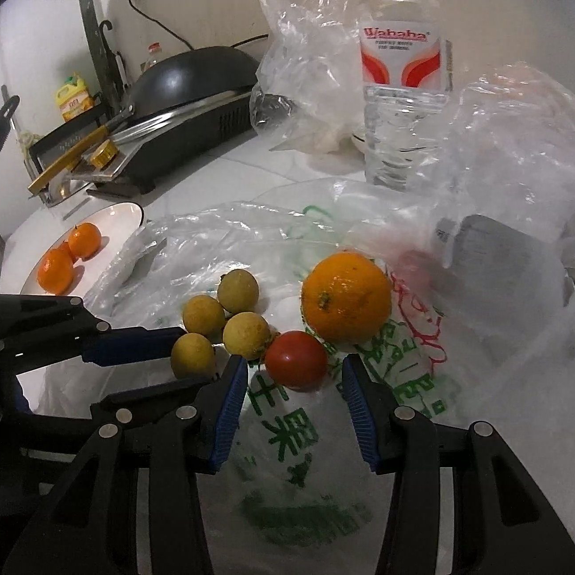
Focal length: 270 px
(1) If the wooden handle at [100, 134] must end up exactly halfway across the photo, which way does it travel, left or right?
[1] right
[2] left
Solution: [1] right
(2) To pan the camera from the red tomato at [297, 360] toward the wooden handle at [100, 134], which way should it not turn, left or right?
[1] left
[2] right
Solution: [2] right
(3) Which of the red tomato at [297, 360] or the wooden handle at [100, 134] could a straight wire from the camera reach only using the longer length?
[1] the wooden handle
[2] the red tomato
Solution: [1] the wooden handle
